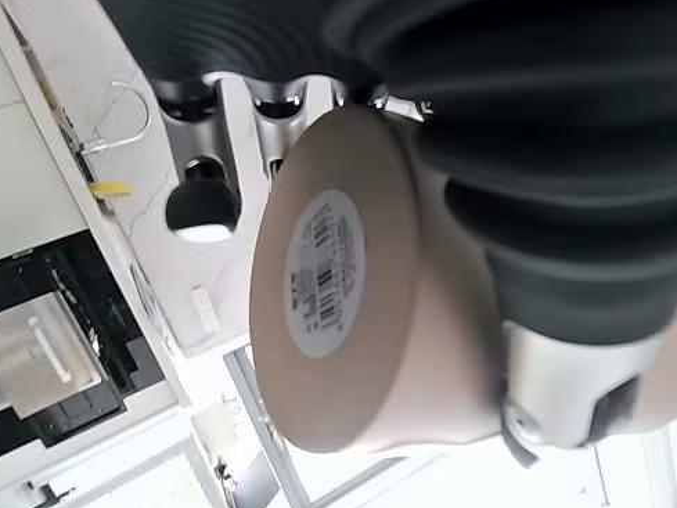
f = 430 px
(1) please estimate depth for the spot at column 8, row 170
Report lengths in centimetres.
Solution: That's 130.9 cm.
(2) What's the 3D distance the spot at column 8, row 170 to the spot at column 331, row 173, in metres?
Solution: Approximately 1.558 m.
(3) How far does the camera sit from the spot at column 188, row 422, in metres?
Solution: Approximately 1.657 m.
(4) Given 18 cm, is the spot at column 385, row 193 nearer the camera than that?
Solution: yes
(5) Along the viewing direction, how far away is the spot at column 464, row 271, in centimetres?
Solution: About 8.1 cm from the camera.
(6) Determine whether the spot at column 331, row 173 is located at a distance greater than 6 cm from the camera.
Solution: yes
